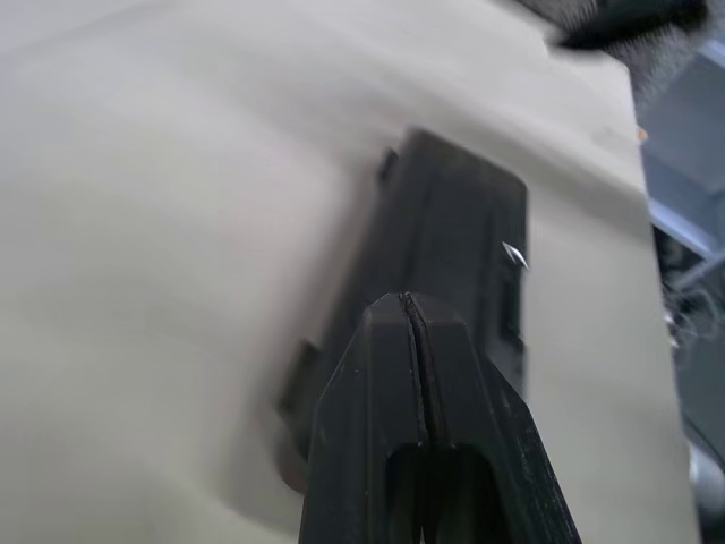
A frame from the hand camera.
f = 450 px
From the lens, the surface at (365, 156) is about 266 mm away.
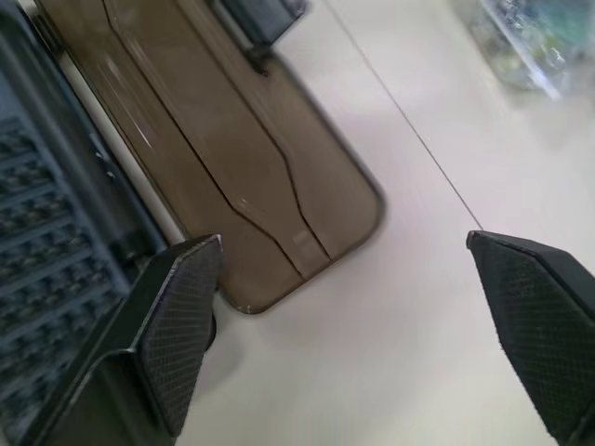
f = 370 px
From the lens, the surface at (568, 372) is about 63 mm away.
